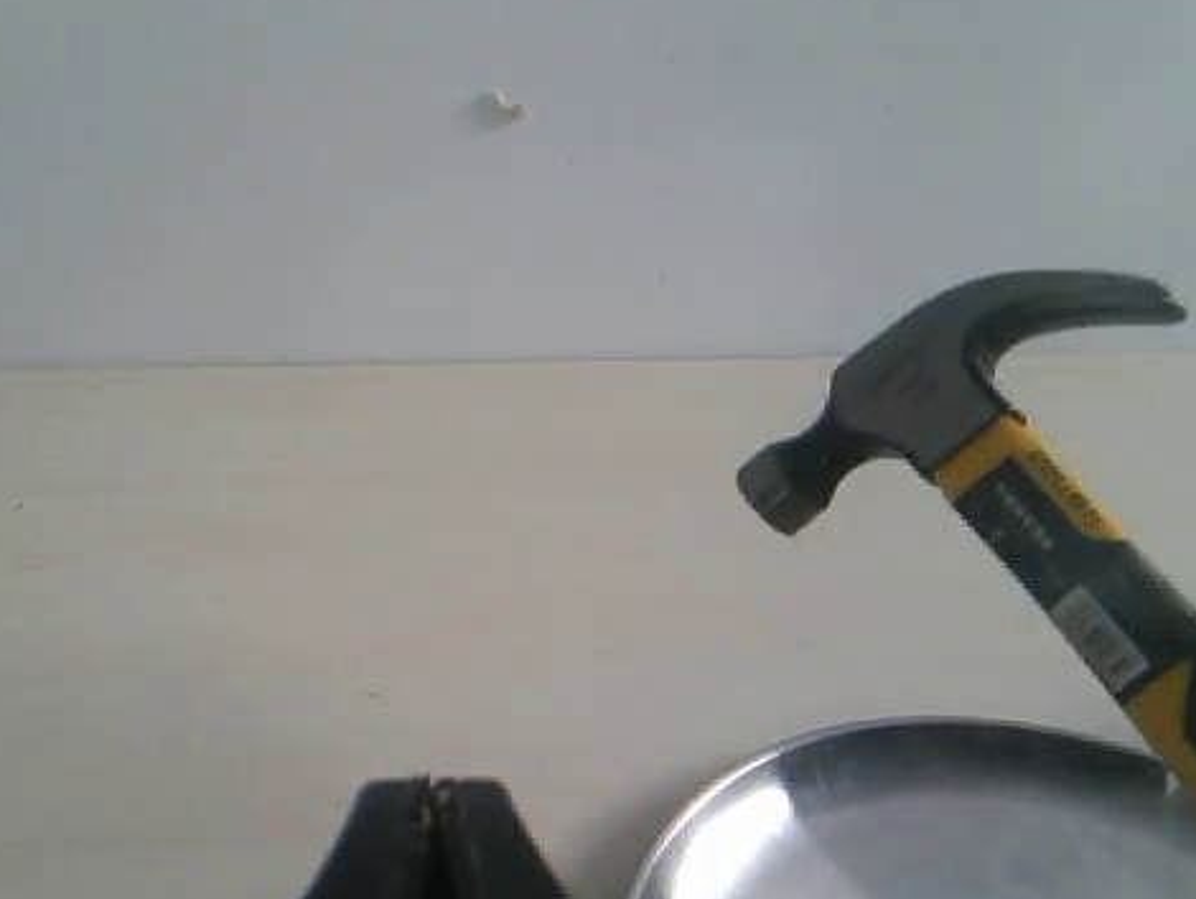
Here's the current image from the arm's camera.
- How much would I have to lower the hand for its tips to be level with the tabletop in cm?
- ~20.0 cm
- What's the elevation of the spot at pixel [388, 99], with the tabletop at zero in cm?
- ~12.7 cm
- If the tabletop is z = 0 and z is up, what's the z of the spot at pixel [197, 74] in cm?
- ~13.6 cm
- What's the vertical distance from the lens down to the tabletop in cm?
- ~29.6 cm
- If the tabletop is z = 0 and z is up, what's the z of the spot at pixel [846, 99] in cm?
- ~12.9 cm
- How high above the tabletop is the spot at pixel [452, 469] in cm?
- ~0.0 cm
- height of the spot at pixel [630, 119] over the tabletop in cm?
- ~12.0 cm
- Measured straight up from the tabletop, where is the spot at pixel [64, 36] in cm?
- ~15.0 cm
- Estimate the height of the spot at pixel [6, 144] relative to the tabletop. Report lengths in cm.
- ~10.6 cm
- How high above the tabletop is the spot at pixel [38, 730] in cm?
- ~0.0 cm
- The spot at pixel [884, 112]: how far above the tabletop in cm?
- ~12.4 cm
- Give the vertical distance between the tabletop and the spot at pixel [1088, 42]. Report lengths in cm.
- ~15.6 cm
